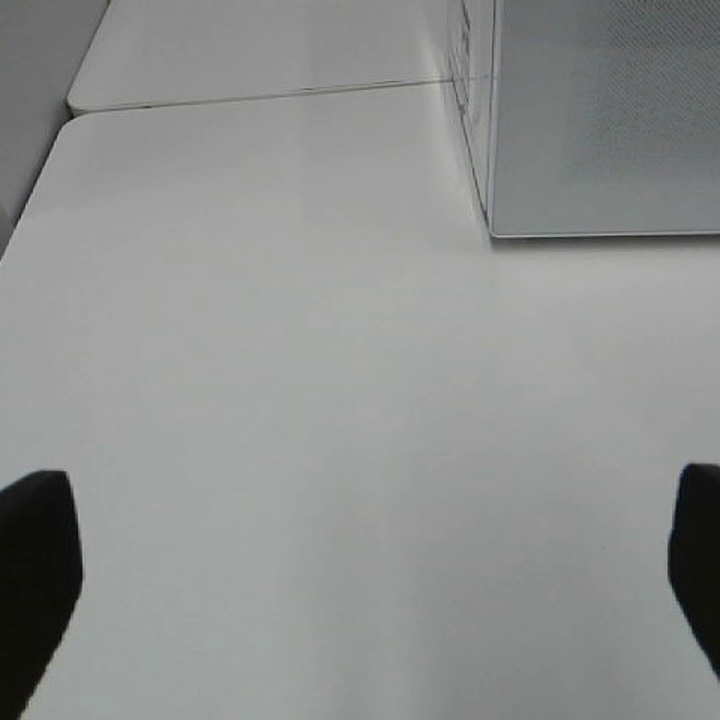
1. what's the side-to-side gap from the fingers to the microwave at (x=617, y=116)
5.9 inches to the right
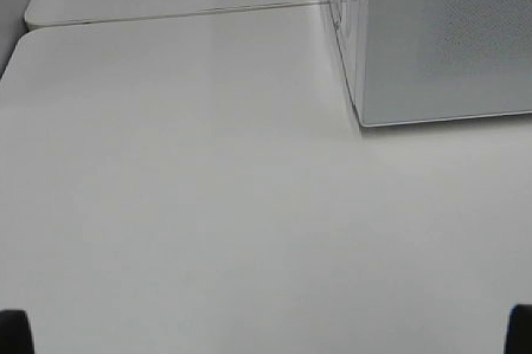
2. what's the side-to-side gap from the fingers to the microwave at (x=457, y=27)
5.8 inches to the right
